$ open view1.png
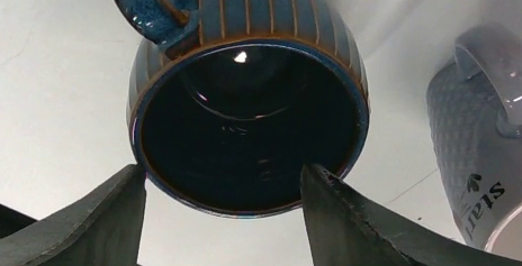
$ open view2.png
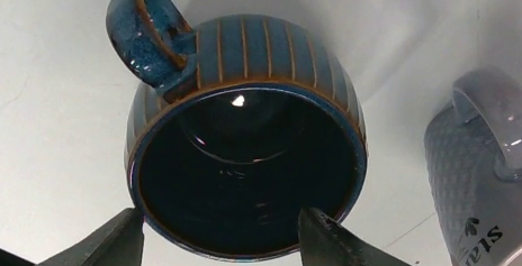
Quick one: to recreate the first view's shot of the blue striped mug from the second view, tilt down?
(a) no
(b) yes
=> (b) yes
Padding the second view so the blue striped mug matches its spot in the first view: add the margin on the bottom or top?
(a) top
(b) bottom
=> (b) bottom
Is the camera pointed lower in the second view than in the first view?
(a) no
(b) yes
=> (a) no
